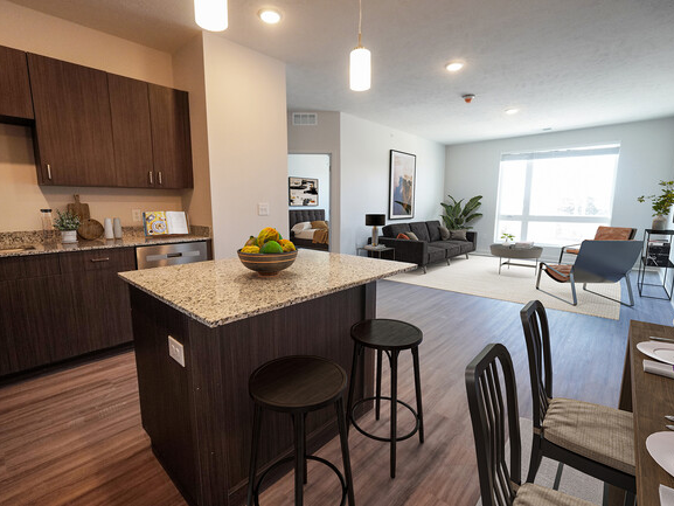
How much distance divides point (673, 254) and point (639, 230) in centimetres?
123

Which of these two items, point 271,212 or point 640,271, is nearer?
point 271,212

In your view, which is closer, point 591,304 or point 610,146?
point 591,304

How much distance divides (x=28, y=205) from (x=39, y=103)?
838mm

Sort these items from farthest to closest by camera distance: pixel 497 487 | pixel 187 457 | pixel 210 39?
pixel 210 39 → pixel 187 457 → pixel 497 487

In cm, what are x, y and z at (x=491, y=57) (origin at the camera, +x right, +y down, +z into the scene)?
(155, -197, 338)

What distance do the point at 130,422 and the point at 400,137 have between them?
21.0 feet

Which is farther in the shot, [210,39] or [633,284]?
[633,284]

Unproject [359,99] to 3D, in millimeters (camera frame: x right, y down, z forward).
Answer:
(309, -2188, 4732)

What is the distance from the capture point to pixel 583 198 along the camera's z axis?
22.6 feet

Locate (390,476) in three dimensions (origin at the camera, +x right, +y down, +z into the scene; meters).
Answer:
(0.25, 1.06, 1.57)

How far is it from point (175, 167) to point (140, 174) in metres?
0.32

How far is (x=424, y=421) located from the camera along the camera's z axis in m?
1.99

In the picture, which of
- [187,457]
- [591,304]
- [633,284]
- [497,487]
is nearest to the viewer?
[497,487]

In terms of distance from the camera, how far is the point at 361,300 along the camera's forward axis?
1916mm

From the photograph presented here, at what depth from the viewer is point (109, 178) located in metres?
2.82

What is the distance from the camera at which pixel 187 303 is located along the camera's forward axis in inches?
45.3

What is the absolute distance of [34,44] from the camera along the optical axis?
8.36 ft

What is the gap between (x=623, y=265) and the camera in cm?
403

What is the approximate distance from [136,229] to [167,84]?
150 cm

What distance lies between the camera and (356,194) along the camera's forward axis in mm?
5819

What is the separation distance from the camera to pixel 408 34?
2.91 metres

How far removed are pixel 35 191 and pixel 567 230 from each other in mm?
8658
